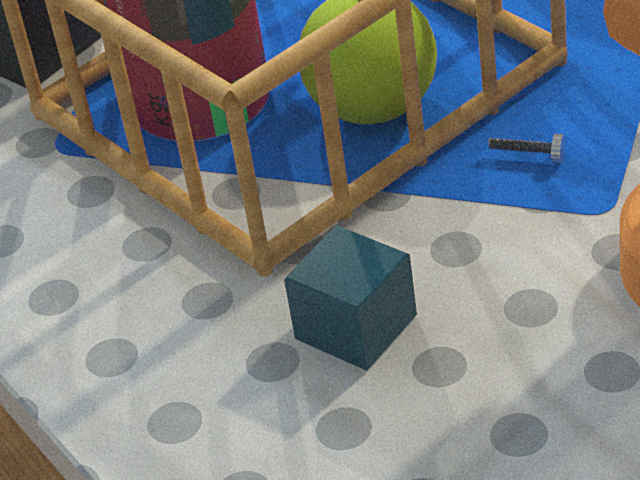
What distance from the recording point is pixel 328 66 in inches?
32.73

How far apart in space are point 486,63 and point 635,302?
0.157 meters

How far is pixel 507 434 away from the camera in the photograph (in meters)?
0.783

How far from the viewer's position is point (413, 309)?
835 mm

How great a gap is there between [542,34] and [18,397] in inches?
13.02

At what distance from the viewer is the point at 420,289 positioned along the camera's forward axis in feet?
2.797

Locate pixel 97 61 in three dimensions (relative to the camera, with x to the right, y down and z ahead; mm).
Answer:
(-118, -95, 988)

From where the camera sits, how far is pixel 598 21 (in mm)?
983

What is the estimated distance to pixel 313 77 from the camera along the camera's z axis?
914 millimetres

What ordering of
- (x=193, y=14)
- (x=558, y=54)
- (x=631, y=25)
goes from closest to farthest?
1. (x=631, y=25)
2. (x=193, y=14)
3. (x=558, y=54)

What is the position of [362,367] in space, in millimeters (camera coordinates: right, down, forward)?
(19, 56, 818)

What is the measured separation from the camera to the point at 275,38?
1.006m

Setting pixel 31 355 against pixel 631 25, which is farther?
pixel 31 355

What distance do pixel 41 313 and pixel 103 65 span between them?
17.4 centimetres

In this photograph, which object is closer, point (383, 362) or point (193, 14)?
point (383, 362)

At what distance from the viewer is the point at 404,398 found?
805 mm

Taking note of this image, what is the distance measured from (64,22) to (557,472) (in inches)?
12.83

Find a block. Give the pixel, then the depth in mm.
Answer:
[351, 297], 797 mm
